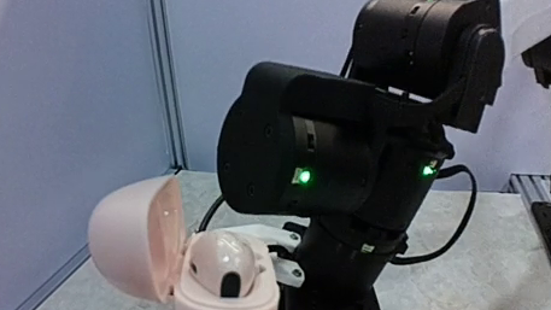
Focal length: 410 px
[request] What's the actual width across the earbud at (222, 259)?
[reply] 1.2cm.
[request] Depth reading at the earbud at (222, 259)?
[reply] 7.2cm.
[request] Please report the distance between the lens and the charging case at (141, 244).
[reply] 7.1cm.
